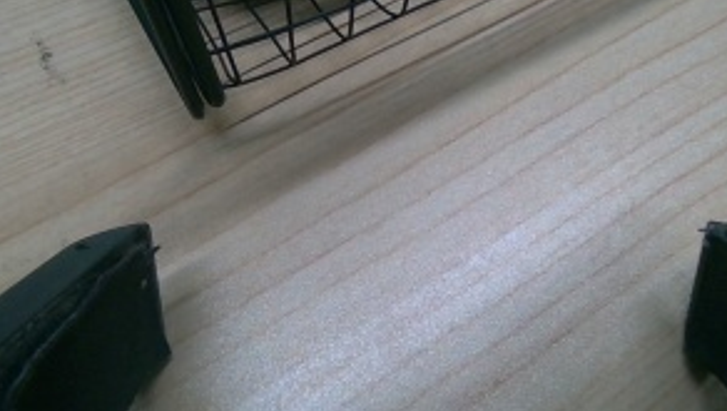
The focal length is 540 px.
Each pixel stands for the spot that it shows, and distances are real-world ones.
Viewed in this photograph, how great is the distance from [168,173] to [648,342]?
0.331ft

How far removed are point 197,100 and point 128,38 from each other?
40mm

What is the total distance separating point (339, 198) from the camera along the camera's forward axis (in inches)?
4.43

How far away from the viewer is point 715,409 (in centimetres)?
9.3

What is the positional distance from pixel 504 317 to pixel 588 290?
0.018m

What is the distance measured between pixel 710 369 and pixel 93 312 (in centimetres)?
9.9

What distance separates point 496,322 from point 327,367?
32mm

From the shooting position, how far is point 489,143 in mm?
118

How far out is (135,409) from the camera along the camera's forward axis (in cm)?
9.4

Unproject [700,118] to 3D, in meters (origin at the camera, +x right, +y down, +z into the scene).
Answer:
(0.076, -0.020, 0.120)

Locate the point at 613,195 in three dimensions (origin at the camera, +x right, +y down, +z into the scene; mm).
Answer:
(52, -2, 112)

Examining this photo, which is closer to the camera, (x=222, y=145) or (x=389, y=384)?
(x=389, y=384)

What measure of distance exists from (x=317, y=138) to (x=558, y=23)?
6.7 centimetres

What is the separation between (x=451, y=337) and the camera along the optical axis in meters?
0.099

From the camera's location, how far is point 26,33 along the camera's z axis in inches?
5.26

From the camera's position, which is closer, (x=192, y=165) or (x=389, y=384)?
(x=389, y=384)

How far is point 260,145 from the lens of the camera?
0.389ft

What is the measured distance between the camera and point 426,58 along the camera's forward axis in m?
0.129

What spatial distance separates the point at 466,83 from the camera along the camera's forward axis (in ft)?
0.412

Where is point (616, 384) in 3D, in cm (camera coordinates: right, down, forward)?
(4.5, 3.2, 9.5)
